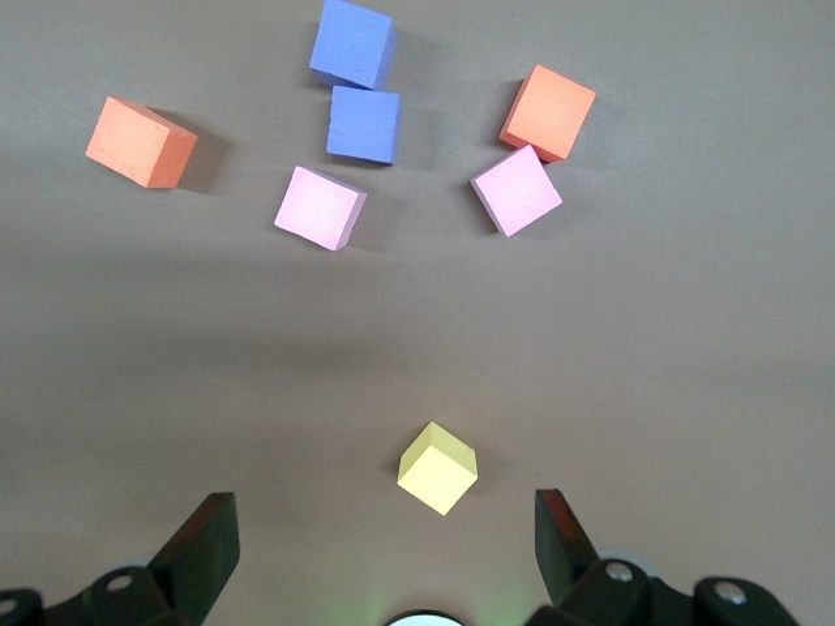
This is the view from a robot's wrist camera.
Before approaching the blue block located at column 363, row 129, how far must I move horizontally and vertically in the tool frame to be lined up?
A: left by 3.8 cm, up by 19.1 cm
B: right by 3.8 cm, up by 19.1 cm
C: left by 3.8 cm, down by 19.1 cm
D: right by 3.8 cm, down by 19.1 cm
A: left by 3.8 cm, up by 19.1 cm
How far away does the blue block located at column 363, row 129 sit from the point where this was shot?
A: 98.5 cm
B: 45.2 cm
B: 45.2 cm
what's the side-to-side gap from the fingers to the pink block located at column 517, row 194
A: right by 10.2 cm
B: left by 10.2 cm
A: right by 10.2 cm
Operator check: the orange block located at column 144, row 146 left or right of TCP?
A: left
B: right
A: left
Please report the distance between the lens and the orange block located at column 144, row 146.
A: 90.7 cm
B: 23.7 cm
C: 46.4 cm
C: 46.4 cm
